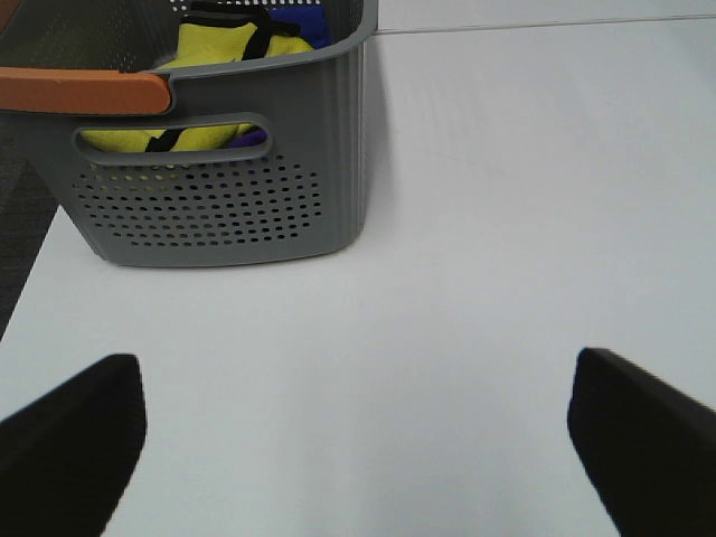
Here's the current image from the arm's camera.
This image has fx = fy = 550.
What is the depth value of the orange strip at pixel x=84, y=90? 29.2 cm
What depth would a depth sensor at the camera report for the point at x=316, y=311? 41.0 cm
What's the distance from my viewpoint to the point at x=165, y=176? 35.3 cm
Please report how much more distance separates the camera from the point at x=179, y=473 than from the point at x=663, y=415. 25.0 cm
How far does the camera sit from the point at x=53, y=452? 8.8 cm
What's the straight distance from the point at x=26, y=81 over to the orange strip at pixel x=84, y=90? 3.0 cm
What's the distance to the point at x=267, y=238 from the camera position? 40.9 cm
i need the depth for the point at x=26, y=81 29.1 cm
